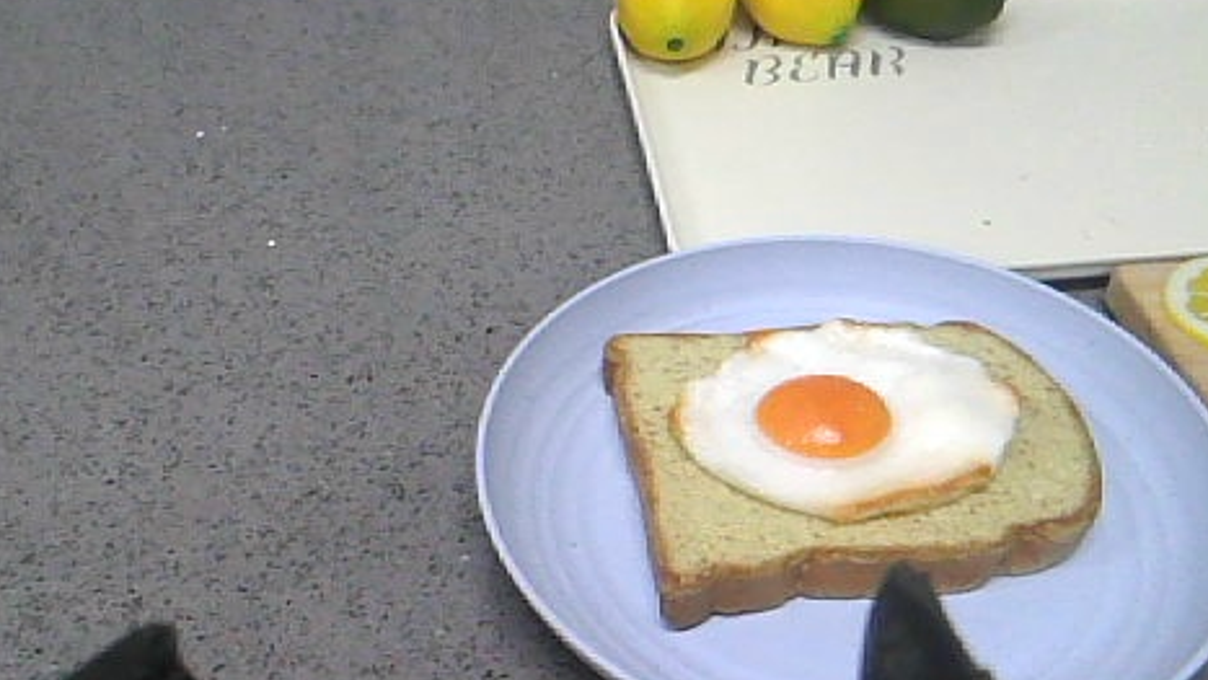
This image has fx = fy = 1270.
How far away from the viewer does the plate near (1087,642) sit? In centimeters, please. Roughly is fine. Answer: approximately 35 centimeters
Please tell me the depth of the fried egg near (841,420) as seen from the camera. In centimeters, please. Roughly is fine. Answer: approximately 38 centimeters
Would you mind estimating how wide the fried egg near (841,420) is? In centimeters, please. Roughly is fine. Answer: approximately 10 centimeters
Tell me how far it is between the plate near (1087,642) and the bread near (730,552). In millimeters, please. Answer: approximately 102 millimeters
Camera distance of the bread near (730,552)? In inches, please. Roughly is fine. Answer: approximately 14 inches
